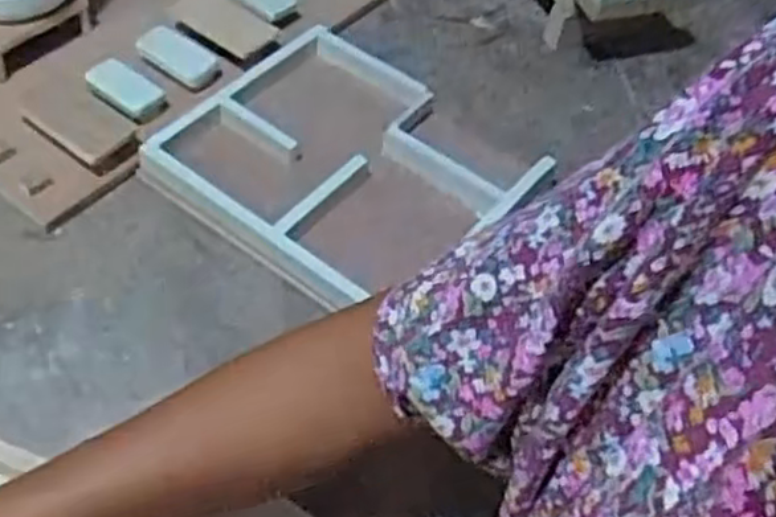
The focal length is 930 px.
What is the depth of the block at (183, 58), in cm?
69.2
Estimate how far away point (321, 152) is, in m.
0.634
